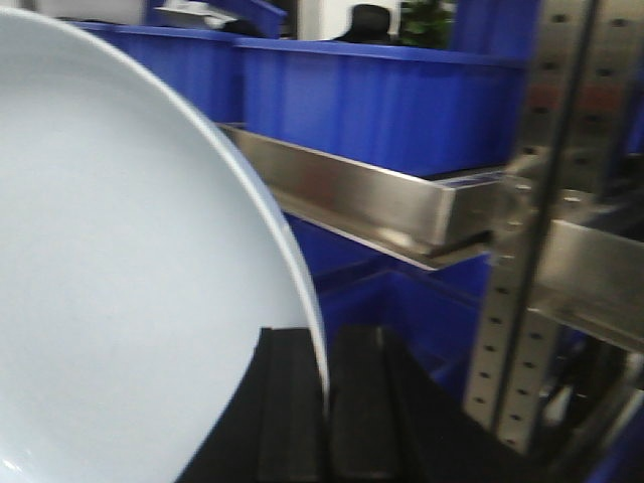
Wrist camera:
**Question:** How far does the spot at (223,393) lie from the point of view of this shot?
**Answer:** 14.1 centimeters.

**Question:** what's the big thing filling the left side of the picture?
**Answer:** a smooth white round object, maybe a plate

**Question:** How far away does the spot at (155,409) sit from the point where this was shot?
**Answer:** 14.5 centimeters.

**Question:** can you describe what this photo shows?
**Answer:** a big, smooth white round object is up close on the left next to a dark gripper part, with blue bins and a metal frame blurred behind it.

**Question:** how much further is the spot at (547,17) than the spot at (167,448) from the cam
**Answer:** 40.5 centimeters.

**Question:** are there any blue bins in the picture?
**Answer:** yes, there are blue bins in the background.

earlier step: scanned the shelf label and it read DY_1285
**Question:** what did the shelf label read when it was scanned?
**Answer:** DY_1285

